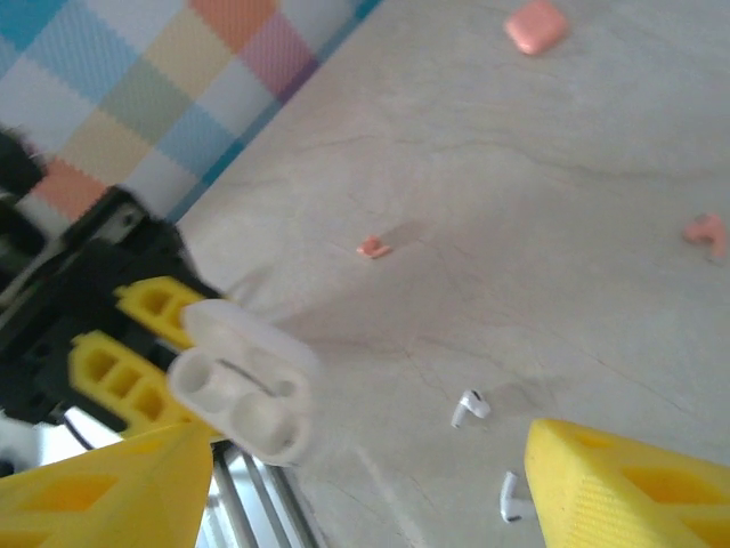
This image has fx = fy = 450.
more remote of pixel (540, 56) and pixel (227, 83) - pixel (227, 83)
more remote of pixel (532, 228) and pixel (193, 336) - pixel (532, 228)
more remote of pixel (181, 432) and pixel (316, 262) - pixel (316, 262)
